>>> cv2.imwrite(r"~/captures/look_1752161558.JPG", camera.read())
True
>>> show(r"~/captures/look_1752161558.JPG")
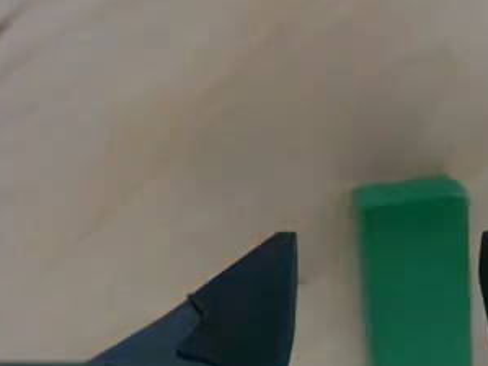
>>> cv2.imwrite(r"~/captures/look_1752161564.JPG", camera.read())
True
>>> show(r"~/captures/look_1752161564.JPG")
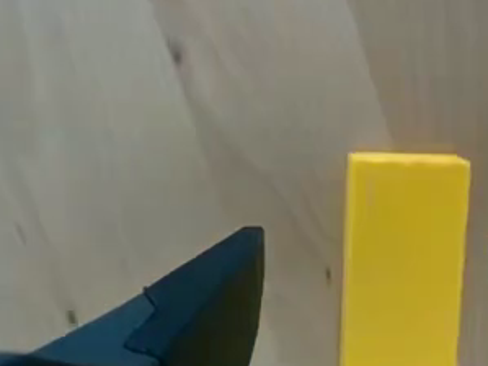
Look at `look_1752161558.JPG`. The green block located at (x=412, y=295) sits 5 inches from the camera.
